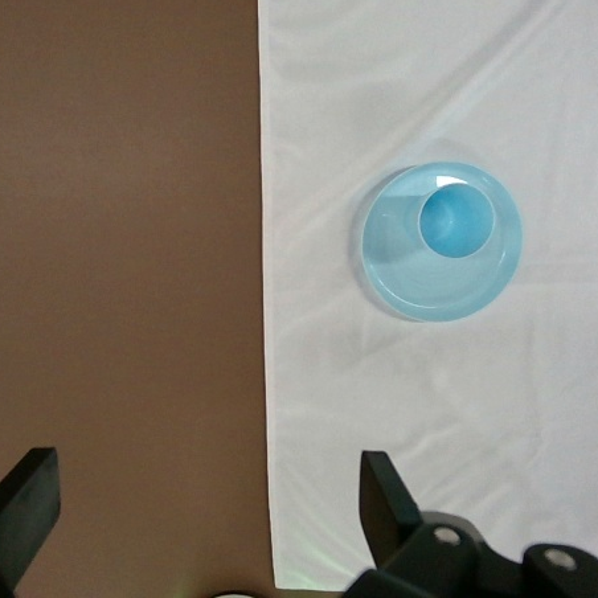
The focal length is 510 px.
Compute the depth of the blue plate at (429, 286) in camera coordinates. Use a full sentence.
The depth of the blue plate at (429, 286) is 607 mm.

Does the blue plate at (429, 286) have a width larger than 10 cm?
yes

